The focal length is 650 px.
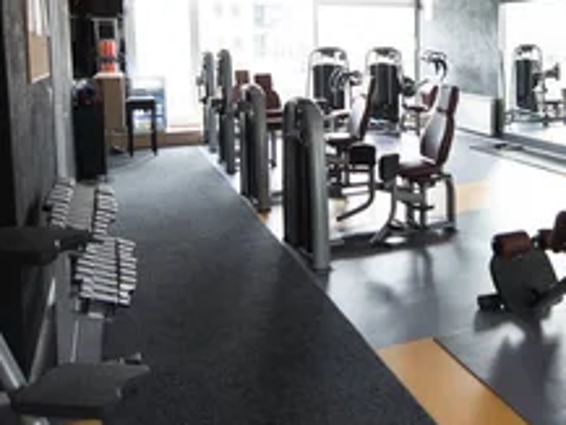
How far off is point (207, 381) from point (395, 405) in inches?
28.7

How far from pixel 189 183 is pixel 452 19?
4.91 metres

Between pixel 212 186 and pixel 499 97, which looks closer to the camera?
pixel 212 186

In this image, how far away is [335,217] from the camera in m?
4.98

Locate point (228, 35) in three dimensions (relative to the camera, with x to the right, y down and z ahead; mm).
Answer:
(-783, -2743, 10037)

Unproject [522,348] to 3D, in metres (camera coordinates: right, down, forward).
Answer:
(1.01, 0.56, 2.69)

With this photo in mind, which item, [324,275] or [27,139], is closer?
[27,139]

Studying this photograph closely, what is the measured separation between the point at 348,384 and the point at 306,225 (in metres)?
1.56

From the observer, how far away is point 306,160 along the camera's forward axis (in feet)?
12.5

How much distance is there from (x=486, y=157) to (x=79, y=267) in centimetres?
543

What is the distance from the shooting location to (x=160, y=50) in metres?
9.73

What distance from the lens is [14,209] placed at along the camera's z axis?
2.56 metres

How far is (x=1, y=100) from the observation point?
2420 millimetres

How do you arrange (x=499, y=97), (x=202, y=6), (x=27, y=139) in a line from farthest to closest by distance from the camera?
(x=202, y=6) > (x=499, y=97) > (x=27, y=139)

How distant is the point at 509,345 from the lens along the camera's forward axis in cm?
272

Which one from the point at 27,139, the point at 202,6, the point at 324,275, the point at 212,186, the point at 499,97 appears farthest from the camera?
the point at 202,6

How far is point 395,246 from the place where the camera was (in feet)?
13.5

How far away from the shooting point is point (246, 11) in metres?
9.96

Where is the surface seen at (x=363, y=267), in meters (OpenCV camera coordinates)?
(0.49, 0.30, 3.81)

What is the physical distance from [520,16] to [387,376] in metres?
7.88

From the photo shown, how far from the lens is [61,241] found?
2.01 metres

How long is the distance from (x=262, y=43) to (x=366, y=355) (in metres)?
8.17
